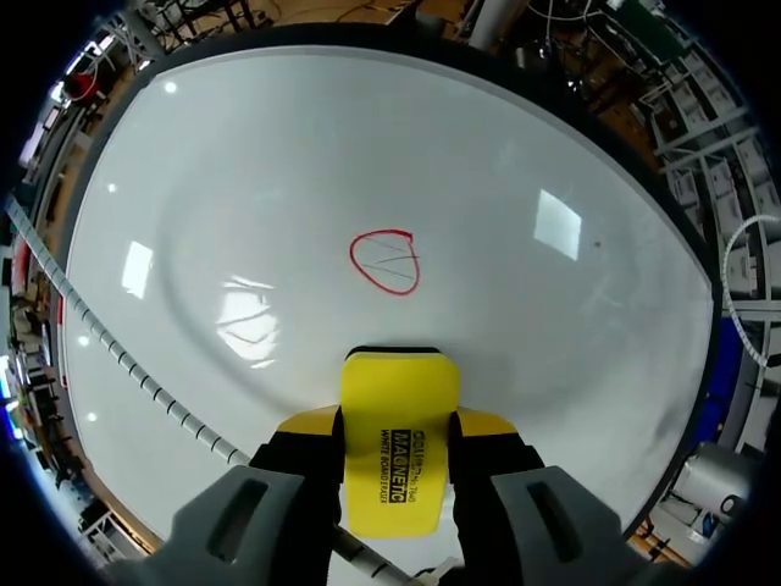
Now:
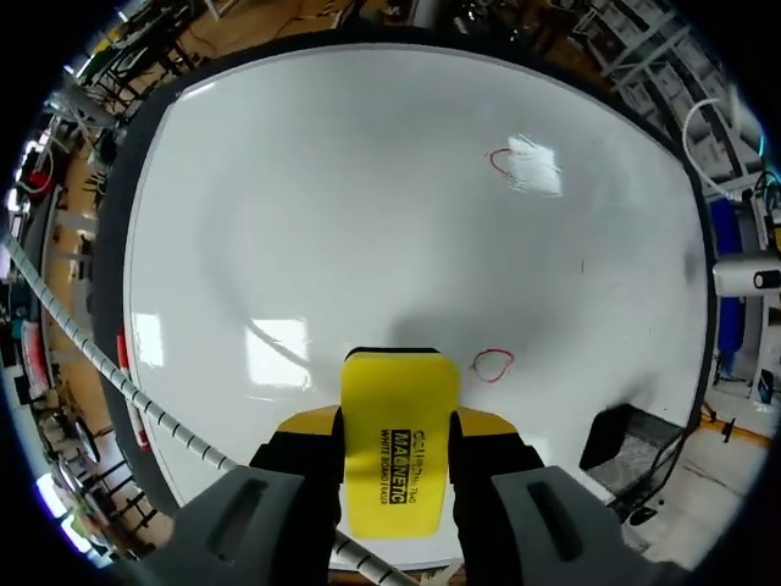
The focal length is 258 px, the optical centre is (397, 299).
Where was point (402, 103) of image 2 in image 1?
[274, 138]
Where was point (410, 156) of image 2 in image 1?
[240, 226]
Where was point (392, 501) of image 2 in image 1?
moved
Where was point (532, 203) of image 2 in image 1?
[392, 336]
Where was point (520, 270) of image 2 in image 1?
hidden
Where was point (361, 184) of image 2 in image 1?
[187, 253]
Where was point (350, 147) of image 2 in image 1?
[196, 199]
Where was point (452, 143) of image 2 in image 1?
[300, 212]
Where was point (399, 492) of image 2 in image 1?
moved
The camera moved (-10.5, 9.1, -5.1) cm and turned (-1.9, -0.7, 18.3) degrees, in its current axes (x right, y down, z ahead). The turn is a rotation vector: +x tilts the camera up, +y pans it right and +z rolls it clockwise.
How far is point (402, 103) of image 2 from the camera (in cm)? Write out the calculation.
In image 1: (274, 138)
Lens distortion: too large to triangulate
Depth by eye ≈ 17.1 cm
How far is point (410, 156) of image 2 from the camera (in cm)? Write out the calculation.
In image 1: (240, 226)
Lens distortion: too large to triangulate
Depth by eye ≈ 17.2 cm
